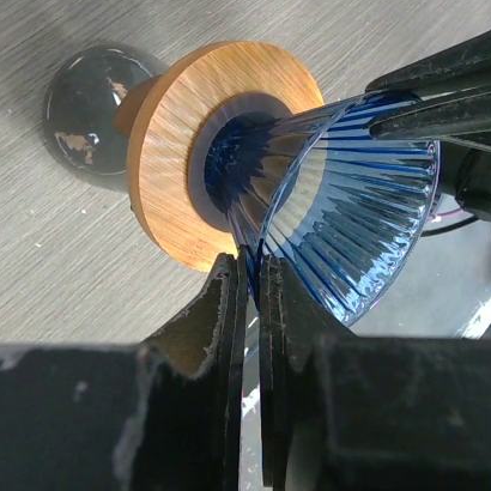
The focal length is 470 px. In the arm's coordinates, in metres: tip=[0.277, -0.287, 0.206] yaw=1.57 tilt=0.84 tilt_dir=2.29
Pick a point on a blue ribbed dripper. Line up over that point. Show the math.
Blue ribbed dripper: at (319, 194)
Spot straight below the gripper: (173, 217)
Offset right in the picture: about 0.065 m
Offset up in the picture: about -0.001 m
Picture right, in the arm's axes = (cos(yaw), sin(yaw)) = (cos(1.57), sin(1.57)) = (0.001, 1.000)
Picture up, in the arm's axes = (-sin(yaw), cos(yaw)) = (-1.000, 0.001)
Move = offset right * picture right + offset up * picture up = 0.065 * (0.001, 1.000) + (-0.001) * (-1.000, 0.001) = (0.001, 0.065) m
New position = tip + move = (0.277, -0.287) + (0.001, 0.065) = (0.278, -0.222) m
Distance to move = sqrt(0.001^2 + 0.065^2) = 0.065 m
Already lined up (within 0.02 m)? 0.065 >= 0.02, so no
